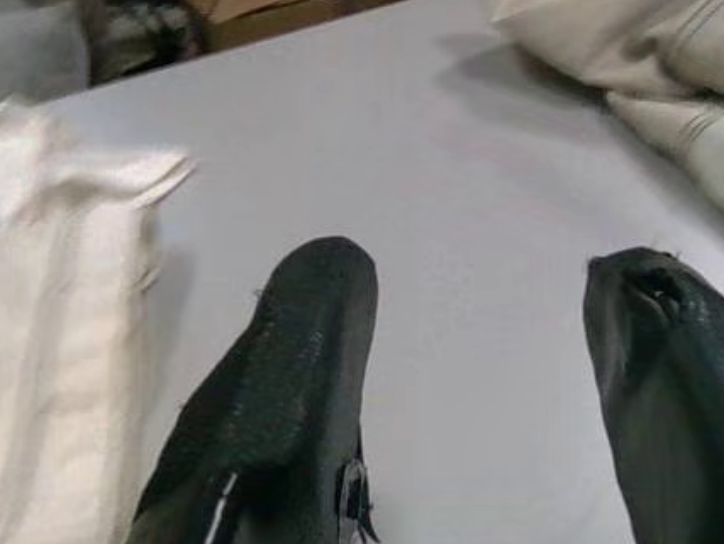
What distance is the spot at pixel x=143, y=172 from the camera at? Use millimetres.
about 364 mm

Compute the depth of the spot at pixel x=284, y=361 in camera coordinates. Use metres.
about 0.069 m

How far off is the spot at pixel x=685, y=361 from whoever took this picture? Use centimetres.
about 6.8 cm

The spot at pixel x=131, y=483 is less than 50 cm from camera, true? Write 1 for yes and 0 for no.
1

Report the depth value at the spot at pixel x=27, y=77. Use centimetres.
about 100.7 cm

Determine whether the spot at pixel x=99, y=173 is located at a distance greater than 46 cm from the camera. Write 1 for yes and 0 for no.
0

